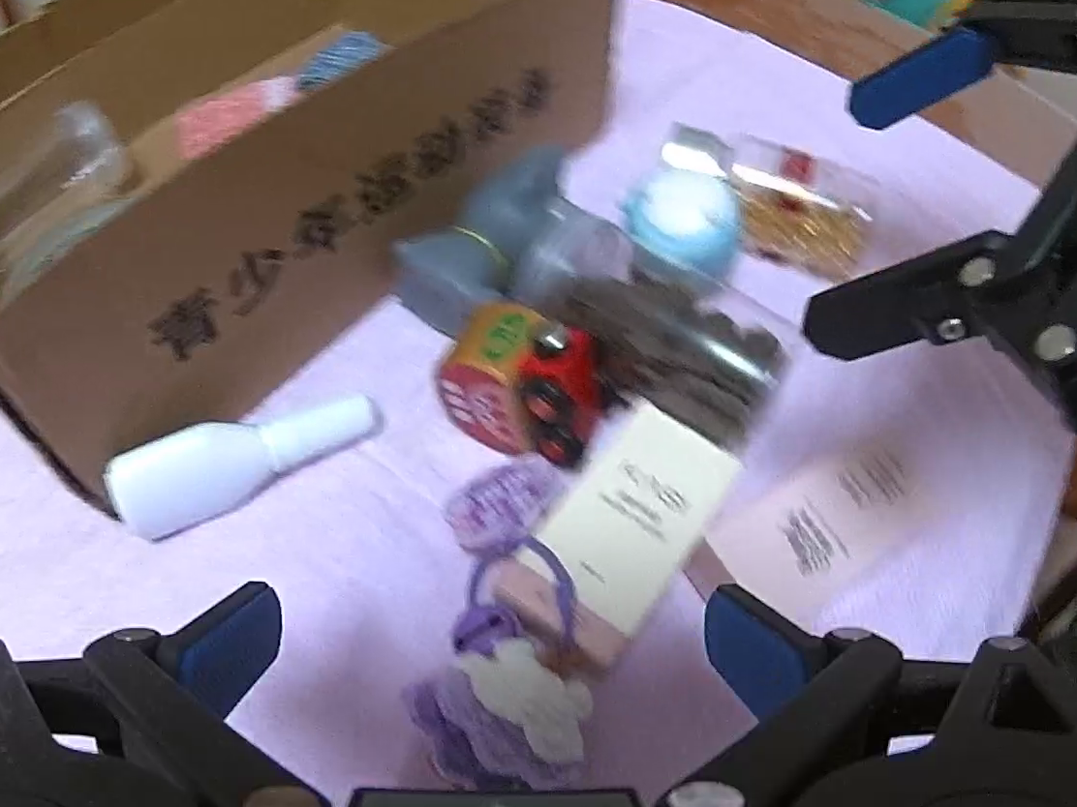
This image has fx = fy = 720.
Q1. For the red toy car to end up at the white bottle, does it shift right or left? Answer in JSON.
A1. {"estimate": "left"}

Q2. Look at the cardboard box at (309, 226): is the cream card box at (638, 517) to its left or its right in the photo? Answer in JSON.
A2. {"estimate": "right"}

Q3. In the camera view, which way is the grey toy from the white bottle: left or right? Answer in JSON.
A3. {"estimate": "right"}

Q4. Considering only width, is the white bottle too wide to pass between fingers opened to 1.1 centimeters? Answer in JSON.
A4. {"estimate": true}

